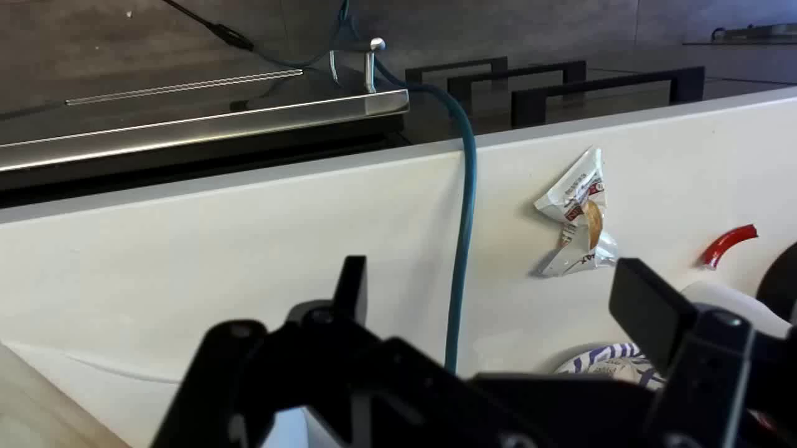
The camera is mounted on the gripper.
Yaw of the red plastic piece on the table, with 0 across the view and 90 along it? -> 38 deg
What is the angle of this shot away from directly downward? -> 24 deg
